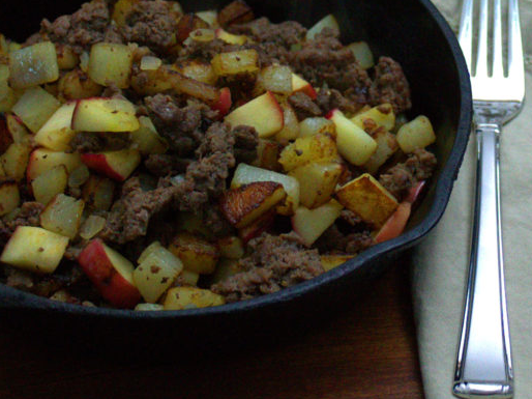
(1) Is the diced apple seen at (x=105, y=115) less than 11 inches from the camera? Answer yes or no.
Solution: no
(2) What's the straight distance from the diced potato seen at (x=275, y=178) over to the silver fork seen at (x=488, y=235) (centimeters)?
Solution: I'd say 7.8 centimeters.
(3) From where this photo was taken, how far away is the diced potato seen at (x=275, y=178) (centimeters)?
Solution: The diced potato seen at (x=275, y=178) sits about 48.5 centimeters away.
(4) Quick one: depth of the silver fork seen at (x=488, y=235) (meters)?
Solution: The camera is 0.498 meters from the silver fork seen at (x=488, y=235).
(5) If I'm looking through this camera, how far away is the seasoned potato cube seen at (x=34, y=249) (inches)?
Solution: Estimated at 18.5 inches.
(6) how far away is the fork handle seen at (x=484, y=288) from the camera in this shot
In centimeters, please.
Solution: That's 48.6 centimeters.
